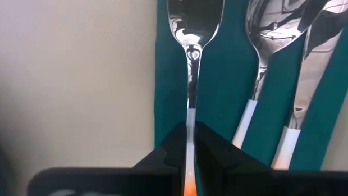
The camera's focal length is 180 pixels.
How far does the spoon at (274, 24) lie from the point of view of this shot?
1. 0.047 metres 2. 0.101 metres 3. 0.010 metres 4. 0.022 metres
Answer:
2.
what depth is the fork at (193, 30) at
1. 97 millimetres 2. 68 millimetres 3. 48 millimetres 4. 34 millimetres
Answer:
1.
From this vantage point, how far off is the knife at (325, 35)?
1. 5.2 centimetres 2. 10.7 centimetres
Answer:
2.
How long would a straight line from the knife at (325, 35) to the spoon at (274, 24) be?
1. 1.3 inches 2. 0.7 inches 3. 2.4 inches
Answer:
1.
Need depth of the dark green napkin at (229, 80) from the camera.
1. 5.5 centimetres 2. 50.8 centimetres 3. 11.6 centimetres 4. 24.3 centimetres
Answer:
3.
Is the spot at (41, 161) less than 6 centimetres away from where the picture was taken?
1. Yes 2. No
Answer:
2.
